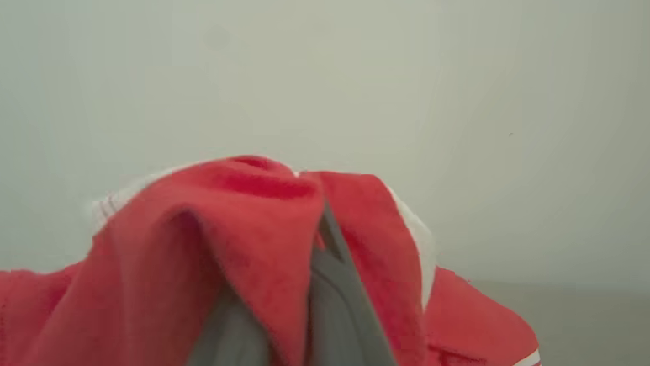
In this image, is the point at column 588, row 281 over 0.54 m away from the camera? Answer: yes
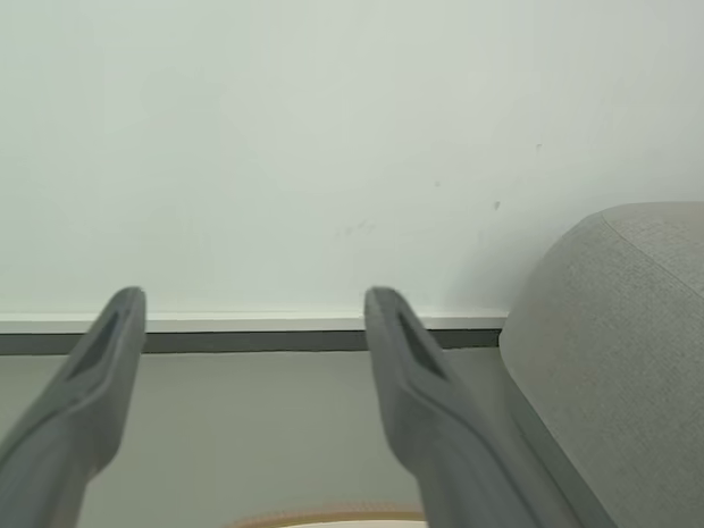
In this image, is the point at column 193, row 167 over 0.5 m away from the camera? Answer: yes
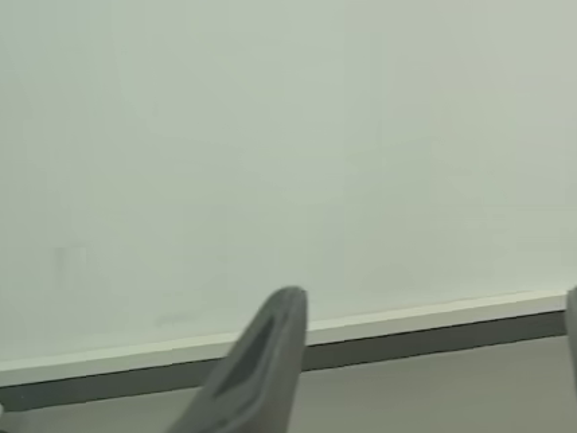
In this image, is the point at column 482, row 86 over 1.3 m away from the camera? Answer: no
